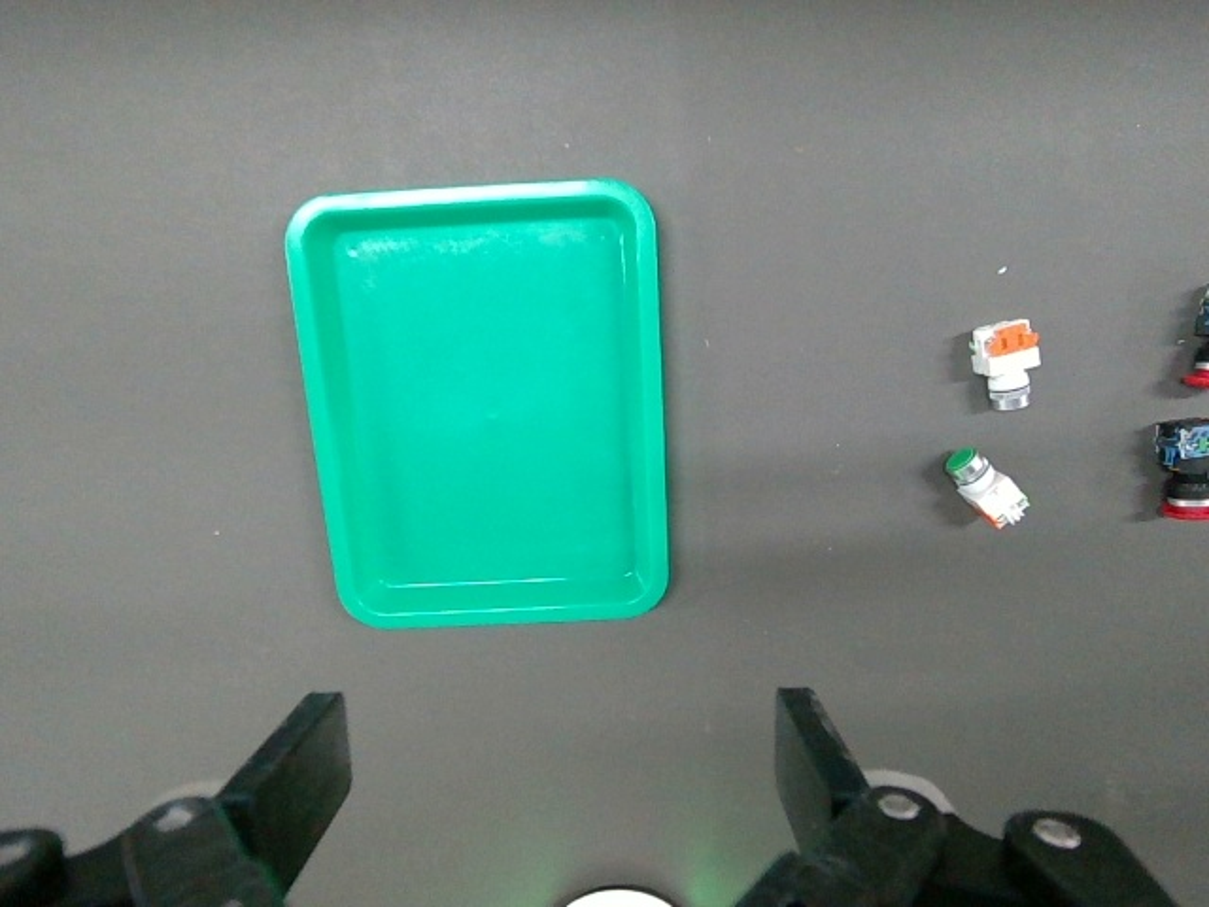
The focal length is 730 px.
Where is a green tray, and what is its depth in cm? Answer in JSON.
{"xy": [480, 322], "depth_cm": 55.5}
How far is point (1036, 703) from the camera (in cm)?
63.4
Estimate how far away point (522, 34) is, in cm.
50.8
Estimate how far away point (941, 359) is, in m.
0.563
